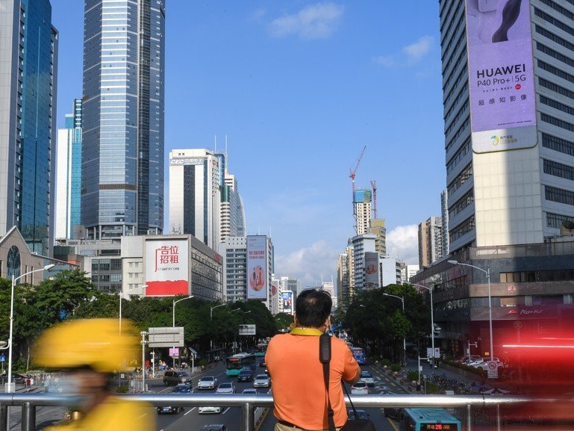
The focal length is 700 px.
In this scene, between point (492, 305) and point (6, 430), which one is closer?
point (6, 430)

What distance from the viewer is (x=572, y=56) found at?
74.2 m

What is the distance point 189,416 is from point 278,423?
7.83m

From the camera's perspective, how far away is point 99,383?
3.63 m

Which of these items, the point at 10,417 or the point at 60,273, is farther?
the point at 60,273

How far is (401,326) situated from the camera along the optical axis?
7021cm

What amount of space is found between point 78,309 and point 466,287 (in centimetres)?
3784

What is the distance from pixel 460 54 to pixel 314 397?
3046 inches

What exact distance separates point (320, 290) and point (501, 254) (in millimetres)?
67832

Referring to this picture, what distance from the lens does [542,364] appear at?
8080 mm

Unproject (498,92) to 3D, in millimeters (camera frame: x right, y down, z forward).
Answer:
(21368, -12451, 69327)

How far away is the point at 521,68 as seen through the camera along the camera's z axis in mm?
68561

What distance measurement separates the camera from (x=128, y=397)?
15.2 feet

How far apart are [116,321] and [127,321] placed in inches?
2167

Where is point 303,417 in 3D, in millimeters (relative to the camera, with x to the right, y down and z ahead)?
(103, 1229, 4269)

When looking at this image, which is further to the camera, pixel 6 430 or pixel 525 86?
pixel 525 86

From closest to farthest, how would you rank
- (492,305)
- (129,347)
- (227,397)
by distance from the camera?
(129,347) < (227,397) < (492,305)

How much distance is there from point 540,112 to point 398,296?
2435 cm

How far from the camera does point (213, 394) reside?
539 cm

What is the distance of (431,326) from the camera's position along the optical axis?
65.5 m

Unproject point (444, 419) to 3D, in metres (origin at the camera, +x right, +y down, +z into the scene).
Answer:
(2.81, 3.63, 12.42)

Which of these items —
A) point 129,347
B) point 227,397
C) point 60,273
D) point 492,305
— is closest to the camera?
point 129,347

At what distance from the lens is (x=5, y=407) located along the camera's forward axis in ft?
17.2
